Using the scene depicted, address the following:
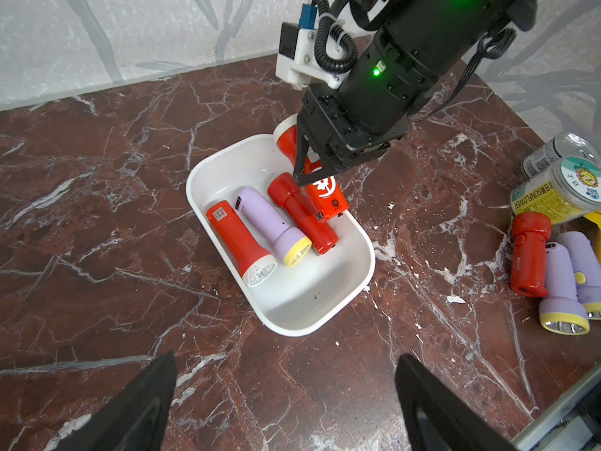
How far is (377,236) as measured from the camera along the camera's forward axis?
1.329 feet

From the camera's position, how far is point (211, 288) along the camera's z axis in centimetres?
33.0

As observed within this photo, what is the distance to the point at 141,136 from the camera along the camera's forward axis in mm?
405

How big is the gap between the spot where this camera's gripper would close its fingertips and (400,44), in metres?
0.195

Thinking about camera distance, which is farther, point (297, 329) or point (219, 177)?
point (219, 177)

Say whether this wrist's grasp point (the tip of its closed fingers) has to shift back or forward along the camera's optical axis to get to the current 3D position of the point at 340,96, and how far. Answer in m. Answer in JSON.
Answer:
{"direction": "forward", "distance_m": 0.123}

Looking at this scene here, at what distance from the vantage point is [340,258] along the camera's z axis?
373mm

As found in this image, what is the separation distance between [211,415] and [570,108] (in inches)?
33.60

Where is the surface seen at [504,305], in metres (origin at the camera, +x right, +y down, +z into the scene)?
(0.299, 0.111, 0.393)

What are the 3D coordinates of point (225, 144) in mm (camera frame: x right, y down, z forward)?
(-129, -130, 427)

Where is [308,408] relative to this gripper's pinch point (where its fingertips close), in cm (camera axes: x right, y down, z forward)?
(1.5, 15.0, 20.2)

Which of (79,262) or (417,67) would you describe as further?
(79,262)

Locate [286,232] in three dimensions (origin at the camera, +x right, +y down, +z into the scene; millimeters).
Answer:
(-20, 8, 332)

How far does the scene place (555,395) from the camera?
35.3 centimetres

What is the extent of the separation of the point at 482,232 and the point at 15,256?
0.686 m

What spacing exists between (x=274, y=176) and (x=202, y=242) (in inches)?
5.90

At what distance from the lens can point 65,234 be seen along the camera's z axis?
0.324m

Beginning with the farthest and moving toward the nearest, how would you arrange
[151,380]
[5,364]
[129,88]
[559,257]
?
[129,88] → [559,257] → [5,364] → [151,380]

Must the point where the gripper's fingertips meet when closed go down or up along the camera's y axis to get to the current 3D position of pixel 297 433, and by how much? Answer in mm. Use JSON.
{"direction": "down", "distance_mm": 169}

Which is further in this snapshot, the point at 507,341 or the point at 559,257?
the point at 559,257

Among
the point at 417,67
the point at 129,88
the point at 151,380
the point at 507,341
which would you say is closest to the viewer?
the point at 151,380

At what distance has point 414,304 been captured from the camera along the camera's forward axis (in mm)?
370

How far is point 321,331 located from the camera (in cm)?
33.3

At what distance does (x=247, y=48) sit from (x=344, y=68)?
439 millimetres

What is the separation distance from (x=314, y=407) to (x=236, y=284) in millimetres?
166

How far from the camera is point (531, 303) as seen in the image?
1.320 feet

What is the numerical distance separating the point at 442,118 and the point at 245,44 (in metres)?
0.443
